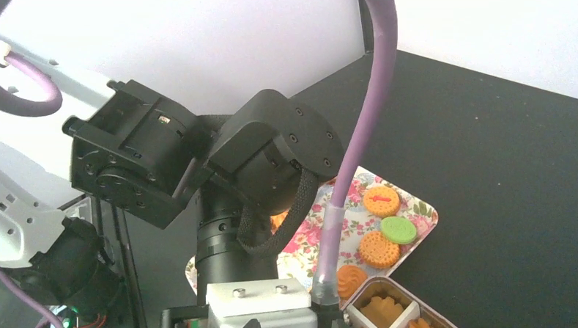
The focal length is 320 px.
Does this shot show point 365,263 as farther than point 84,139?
Yes

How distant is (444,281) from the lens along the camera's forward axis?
1.150ft

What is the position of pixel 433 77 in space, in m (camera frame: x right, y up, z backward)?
(0.298, 0.179, -0.648)

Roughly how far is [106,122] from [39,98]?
3.6 centimetres

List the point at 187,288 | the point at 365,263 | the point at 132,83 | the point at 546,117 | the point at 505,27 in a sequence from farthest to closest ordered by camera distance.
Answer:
the point at 505,27, the point at 546,117, the point at 187,288, the point at 365,263, the point at 132,83

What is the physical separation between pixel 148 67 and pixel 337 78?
41.6 cm

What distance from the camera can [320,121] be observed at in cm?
20.8

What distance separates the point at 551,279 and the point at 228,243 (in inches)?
13.40

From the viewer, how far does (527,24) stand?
0.519 m

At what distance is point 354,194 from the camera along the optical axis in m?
0.475

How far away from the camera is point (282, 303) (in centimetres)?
13.5

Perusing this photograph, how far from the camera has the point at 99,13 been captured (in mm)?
551

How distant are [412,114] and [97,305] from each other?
0.574 metres

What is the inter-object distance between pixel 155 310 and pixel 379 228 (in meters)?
0.318

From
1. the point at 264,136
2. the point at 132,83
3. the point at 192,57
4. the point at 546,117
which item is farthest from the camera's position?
the point at 192,57

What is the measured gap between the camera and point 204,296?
183 mm

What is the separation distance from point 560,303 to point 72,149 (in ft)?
1.425

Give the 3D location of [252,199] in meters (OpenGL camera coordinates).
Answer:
(-0.023, -0.023, -0.201)

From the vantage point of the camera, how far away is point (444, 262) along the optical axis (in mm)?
366

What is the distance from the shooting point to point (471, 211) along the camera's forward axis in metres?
0.403

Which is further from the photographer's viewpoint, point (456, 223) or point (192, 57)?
point (192, 57)

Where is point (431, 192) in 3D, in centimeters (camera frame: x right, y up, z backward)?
(20.0, -4.0, -44.1)
